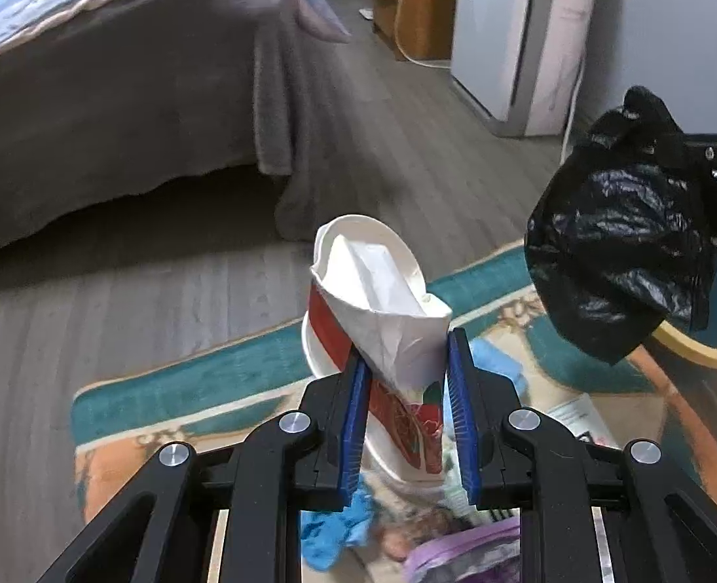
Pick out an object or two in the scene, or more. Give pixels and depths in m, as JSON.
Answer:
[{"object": "crumpled paper cup", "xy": [376, 312], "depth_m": 0.104}, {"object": "rug", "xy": [163, 397], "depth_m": 0.302}, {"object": "purple wrapper", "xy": [464, 574], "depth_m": 0.191}]

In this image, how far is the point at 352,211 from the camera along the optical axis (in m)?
0.807

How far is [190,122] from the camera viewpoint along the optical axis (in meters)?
0.585

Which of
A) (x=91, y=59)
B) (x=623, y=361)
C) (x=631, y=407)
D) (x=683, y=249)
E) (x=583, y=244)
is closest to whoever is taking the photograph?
(x=683, y=249)

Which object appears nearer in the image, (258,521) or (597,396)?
(258,521)

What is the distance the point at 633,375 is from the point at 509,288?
144 mm

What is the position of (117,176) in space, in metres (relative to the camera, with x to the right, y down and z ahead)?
(-0.452, -0.193, 0.627)

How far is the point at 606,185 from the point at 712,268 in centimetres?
7.6

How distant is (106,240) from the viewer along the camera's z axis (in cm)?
77.3

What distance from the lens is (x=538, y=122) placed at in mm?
963

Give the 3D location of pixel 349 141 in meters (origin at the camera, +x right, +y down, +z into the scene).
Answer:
(-0.029, -0.379, 0.982)

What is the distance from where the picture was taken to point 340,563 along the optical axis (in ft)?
0.768

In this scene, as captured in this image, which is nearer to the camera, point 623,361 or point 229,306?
point 623,361

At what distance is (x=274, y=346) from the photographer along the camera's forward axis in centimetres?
33.2

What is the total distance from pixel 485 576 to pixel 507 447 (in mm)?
201

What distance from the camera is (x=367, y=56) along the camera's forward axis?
4.676ft

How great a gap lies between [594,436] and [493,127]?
955 millimetres

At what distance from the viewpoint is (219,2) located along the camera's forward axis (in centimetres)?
47.2
